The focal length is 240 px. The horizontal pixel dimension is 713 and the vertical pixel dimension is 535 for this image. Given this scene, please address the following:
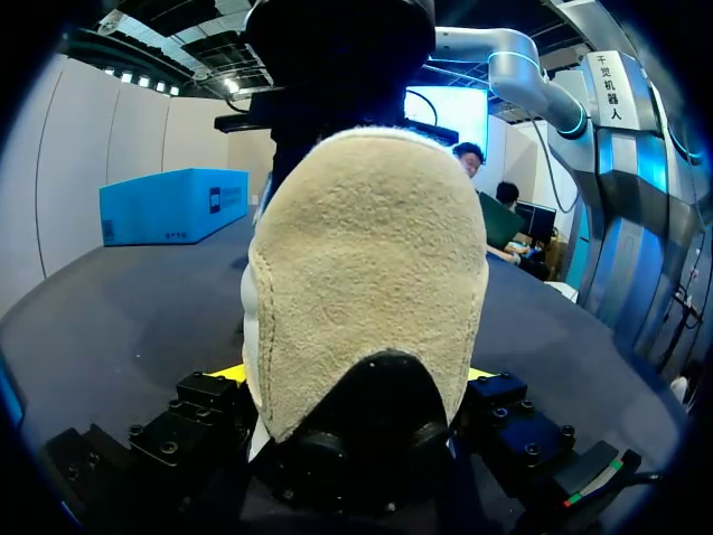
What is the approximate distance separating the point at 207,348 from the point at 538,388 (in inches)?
9.60

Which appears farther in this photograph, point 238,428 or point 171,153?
point 171,153

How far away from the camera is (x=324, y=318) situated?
5.7 centimetres

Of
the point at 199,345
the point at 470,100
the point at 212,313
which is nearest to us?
the point at 199,345

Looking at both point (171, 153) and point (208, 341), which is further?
point (171, 153)

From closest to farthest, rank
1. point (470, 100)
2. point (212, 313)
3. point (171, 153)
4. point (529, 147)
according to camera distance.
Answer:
point (212, 313)
point (470, 100)
point (171, 153)
point (529, 147)

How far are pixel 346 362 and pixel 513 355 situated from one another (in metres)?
0.176

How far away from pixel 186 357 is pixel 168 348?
21 millimetres

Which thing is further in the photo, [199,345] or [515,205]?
[515,205]

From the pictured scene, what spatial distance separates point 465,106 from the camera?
1.416m

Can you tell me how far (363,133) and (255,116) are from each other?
8.5cm

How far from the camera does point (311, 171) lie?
0.182 feet

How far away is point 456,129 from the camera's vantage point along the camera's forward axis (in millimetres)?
1532

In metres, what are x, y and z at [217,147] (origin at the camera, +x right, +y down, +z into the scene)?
(-1.558, -1.371, 2.086)

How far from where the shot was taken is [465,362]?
0.060 metres

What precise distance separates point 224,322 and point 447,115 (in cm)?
203.4

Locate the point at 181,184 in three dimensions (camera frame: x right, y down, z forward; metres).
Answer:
(-0.310, -0.151, 0.318)

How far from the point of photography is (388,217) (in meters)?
0.056

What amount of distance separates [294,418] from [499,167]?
9.164 ft

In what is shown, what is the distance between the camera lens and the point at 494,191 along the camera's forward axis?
214.6cm

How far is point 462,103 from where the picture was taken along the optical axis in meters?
1.412

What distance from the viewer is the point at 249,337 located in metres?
0.064

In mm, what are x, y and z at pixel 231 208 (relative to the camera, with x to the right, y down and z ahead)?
(-322, -153, 537)
